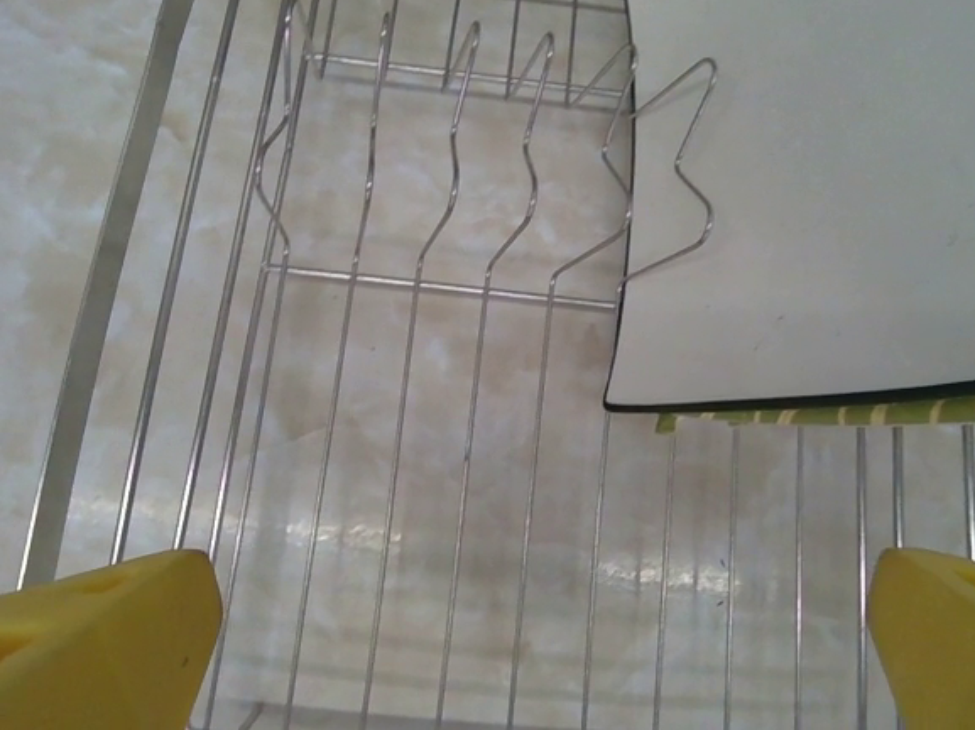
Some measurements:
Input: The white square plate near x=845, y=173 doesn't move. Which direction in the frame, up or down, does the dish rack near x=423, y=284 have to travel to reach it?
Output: up
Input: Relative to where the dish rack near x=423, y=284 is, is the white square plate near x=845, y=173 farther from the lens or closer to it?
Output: closer
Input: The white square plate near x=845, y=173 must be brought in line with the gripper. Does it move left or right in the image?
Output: left
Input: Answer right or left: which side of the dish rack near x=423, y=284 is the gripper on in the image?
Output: right
